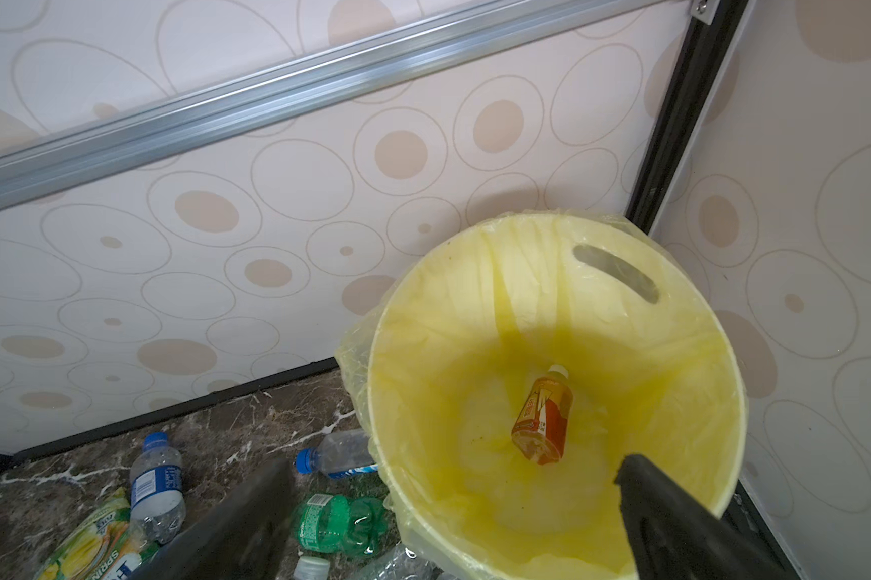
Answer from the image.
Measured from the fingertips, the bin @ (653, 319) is 0.282 m away.
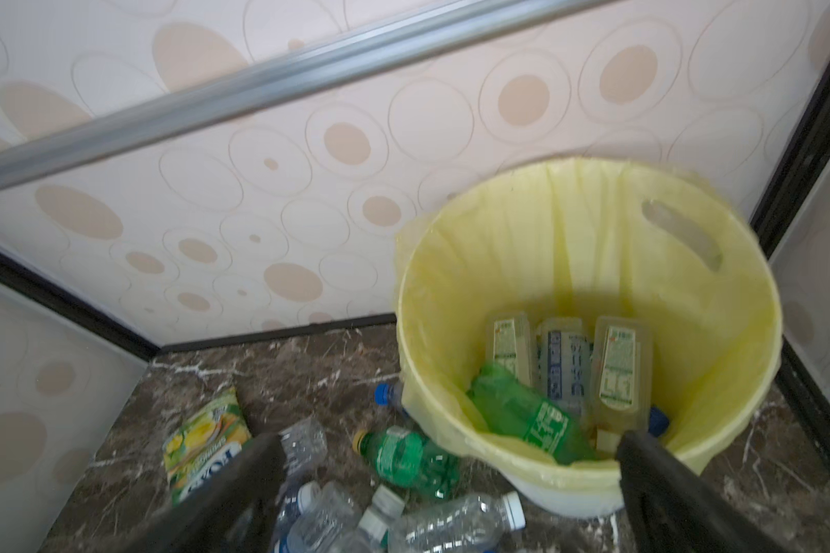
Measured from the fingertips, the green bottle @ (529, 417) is 0.274 m away.
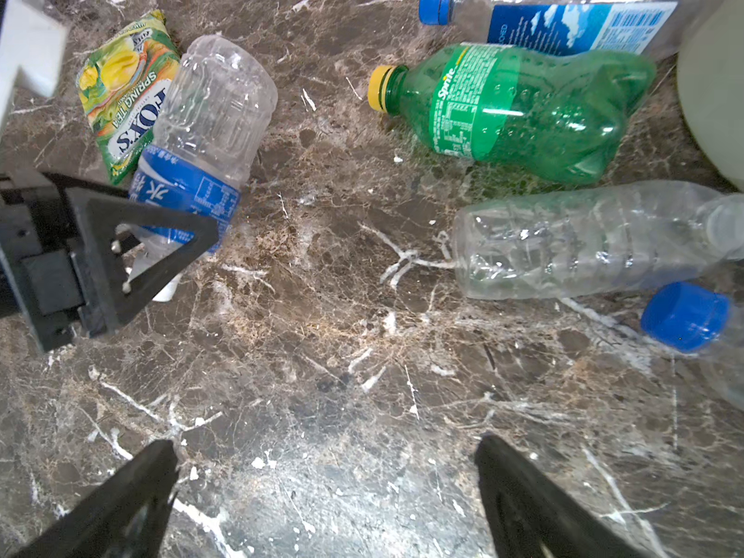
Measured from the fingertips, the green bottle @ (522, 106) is 0.193 m away.
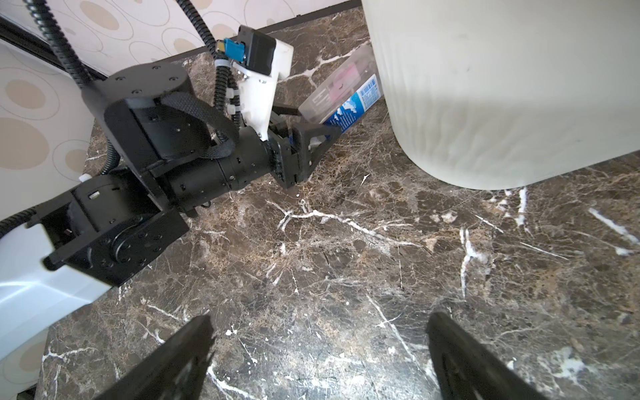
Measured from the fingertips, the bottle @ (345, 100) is 0.247 m away.
